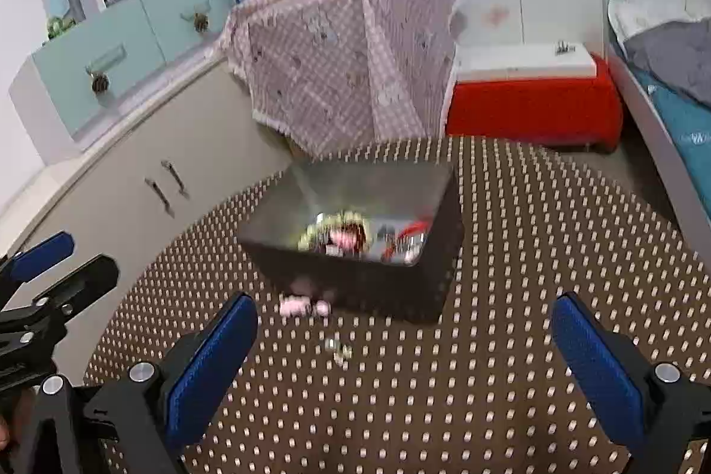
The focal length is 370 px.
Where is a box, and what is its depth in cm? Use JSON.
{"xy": [375, 190], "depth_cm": 30.0}
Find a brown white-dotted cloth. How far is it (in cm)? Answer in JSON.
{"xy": [455, 449], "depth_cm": 16.8}
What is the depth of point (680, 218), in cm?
72.2
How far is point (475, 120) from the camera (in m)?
1.422
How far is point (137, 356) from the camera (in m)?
0.253
